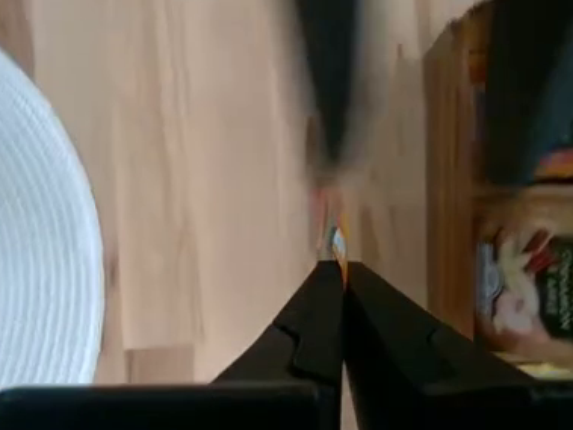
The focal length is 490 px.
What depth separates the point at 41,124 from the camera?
0.907 ft

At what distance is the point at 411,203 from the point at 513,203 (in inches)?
2.42

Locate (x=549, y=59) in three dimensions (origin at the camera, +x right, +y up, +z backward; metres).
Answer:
(0.041, 0.024, -0.074)

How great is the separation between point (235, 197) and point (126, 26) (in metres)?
0.12

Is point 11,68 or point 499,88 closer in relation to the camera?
point 499,88

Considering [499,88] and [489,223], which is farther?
[489,223]

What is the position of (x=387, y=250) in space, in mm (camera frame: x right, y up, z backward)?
(57, -20, -272)

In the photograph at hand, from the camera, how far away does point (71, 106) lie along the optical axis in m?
0.28

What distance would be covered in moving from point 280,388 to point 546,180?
0.23 m

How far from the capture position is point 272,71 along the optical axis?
0.916 feet

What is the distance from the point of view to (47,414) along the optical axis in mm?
35

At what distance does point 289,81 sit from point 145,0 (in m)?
0.10

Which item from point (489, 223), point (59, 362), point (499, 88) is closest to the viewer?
point (499, 88)

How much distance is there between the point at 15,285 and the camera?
0.27m

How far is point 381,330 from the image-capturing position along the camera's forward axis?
0.238ft

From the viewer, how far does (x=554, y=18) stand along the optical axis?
0.07m

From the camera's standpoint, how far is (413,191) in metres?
0.27

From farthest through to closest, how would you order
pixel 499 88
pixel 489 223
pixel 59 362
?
pixel 59 362, pixel 489 223, pixel 499 88

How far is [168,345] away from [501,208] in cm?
18.6

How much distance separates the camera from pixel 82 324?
27.0cm

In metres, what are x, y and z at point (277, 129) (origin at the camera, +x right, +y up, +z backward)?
(-0.005, 0.049, -0.277)

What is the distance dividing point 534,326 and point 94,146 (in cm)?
24.2

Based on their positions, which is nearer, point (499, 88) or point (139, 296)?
point (499, 88)
